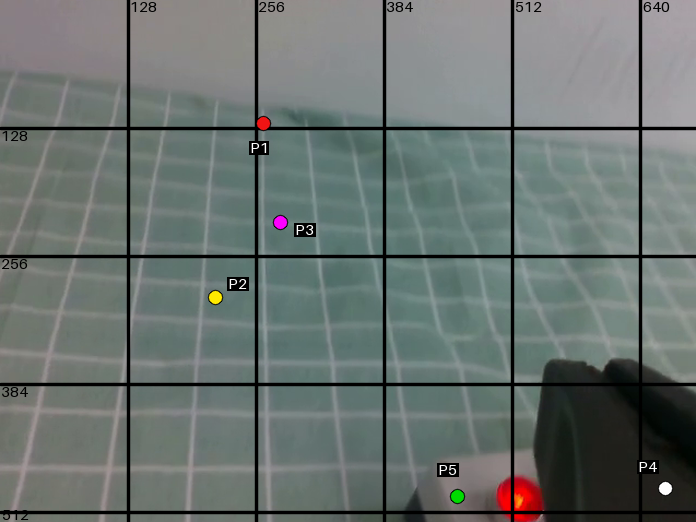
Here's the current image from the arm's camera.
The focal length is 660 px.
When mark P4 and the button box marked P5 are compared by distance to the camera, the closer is mark P4.
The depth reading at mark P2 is 506 mm.
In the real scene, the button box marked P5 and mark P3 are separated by 301 mm, point to point.
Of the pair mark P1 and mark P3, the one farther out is mark P1.
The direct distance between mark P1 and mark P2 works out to 245 mm.
